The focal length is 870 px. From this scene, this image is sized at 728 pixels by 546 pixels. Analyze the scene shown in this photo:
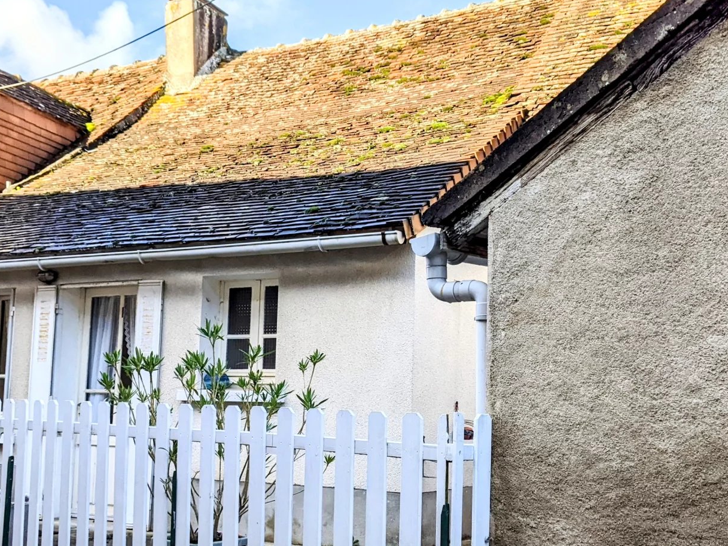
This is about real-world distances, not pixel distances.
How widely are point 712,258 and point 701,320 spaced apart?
25cm

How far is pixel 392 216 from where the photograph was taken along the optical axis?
743cm

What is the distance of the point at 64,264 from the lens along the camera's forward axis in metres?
9.22

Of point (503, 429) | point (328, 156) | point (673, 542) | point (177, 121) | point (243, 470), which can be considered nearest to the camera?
point (673, 542)

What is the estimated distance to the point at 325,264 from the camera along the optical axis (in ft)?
26.8

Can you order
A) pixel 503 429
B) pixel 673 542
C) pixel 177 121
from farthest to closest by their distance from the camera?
pixel 177 121 → pixel 503 429 → pixel 673 542

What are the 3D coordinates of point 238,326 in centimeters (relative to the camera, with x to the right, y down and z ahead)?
(-129, 55, 889)

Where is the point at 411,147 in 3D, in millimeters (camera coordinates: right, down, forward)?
(490, -1299, 9134)

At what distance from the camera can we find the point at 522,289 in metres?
4.05

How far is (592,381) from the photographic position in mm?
3721

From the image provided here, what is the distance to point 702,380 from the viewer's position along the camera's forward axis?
341cm

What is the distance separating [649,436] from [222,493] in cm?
278

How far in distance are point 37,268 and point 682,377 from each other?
26.2ft

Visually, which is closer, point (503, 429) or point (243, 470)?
point (503, 429)

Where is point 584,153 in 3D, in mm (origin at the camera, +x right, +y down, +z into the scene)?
(980, -527, 3917)

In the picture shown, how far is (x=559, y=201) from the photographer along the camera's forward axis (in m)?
3.99

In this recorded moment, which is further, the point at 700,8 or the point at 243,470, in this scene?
the point at 243,470

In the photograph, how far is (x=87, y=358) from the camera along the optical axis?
32.3 ft

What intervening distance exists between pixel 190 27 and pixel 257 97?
2.09 m

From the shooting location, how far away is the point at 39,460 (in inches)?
241

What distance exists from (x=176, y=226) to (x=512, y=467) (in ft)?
18.7

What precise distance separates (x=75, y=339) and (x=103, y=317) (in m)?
0.40
